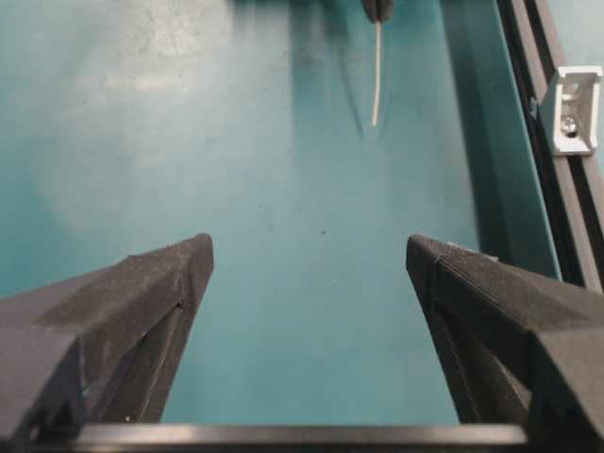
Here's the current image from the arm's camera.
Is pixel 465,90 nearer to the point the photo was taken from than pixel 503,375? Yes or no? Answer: no
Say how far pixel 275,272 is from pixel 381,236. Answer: approx. 5.4 centimeters
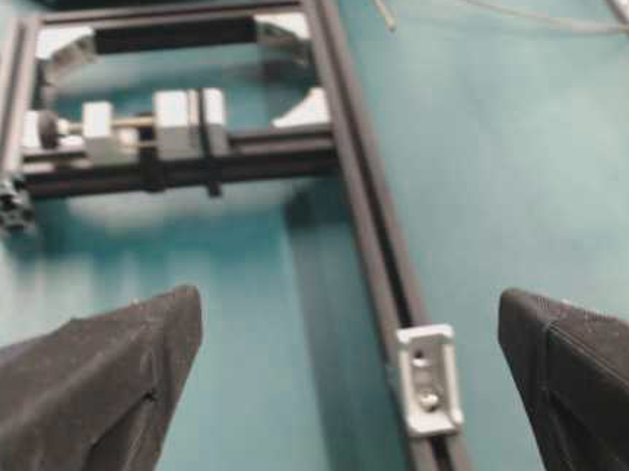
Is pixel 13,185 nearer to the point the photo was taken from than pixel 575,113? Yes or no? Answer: yes
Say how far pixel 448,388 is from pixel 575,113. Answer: approx. 25.2 centimeters
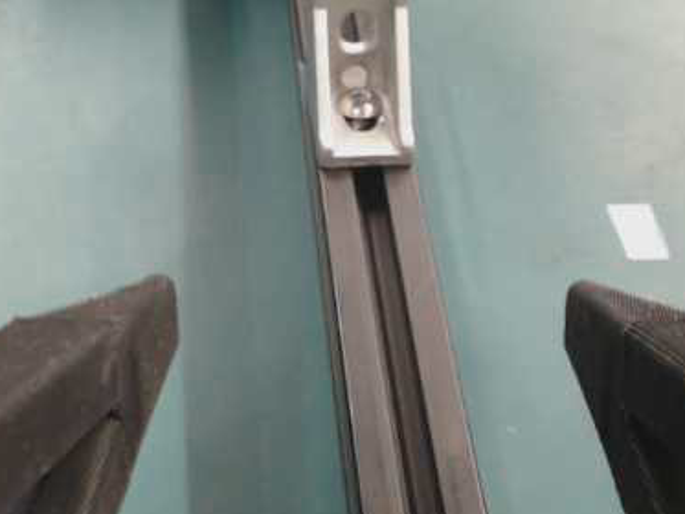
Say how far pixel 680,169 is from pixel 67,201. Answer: approx. 14.8 centimeters
